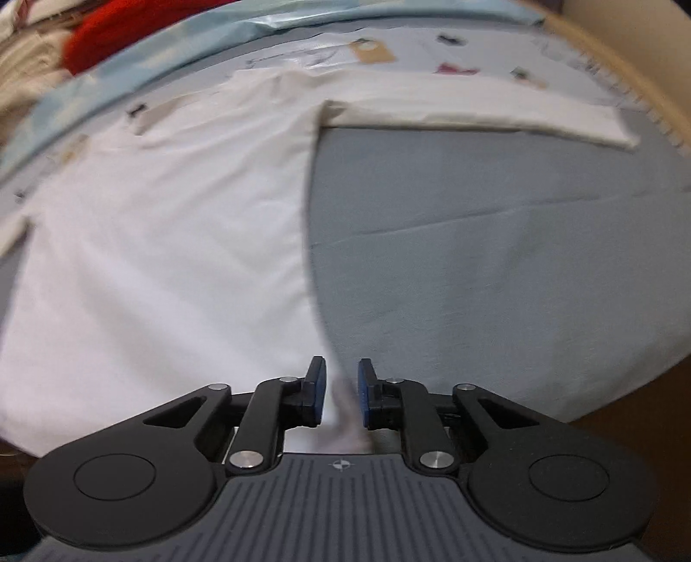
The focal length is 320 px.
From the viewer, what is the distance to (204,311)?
23.3cm

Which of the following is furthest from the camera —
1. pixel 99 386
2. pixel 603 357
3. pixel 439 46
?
pixel 439 46

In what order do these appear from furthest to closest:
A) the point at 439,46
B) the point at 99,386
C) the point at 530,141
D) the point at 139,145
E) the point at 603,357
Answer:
the point at 439,46 → the point at 139,145 → the point at 530,141 → the point at 99,386 → the point at 603,357

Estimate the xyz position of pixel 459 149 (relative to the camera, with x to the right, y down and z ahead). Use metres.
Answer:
(0.116, -0.140, 0.286)

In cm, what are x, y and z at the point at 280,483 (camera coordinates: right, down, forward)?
(-1.1, 3.5, 5.1)

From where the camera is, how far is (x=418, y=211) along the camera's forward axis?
0.834 ft

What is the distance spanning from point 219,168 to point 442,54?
1.300ft

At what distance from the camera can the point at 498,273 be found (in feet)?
0.725

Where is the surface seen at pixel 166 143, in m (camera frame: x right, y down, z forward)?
(-0.239, -0.199, 0.360)

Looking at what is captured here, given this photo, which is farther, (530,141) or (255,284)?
(530,141)

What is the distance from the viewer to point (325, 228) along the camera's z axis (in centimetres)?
25.6

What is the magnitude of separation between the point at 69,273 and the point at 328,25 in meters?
0.653

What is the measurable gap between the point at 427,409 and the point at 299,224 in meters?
0.209

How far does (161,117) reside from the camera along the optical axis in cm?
40.5

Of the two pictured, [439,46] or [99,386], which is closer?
[99,386]

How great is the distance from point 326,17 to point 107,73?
1.985 feet

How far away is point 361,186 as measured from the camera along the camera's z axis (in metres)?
0.273

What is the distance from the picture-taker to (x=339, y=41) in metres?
0.456

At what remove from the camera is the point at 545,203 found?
0.808ft

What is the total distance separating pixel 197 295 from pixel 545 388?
0.874 ft

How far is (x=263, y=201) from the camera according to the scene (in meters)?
0.278

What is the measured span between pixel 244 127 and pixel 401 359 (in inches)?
12.41

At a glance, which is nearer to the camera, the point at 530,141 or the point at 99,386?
the point at 99,386
